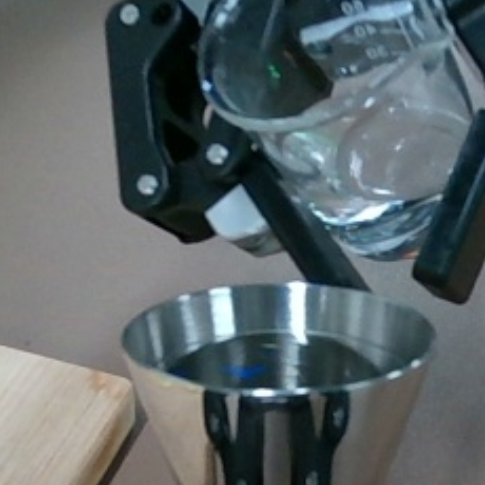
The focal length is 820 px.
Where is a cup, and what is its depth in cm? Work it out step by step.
Location: (327, 49)
Endpoints: (274, 162), (444, 8)
Size in the image = sqrt((444 - 274)**2 + (162 - 8)**2) = 229 px
Actual size ~ 5.0 cm
Depth = focal length * actual size / size in the image = 820 * 5.0 / 229 = 17.9 cm
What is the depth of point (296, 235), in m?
0.197
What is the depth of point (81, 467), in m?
0.237
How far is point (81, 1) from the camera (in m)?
0.558
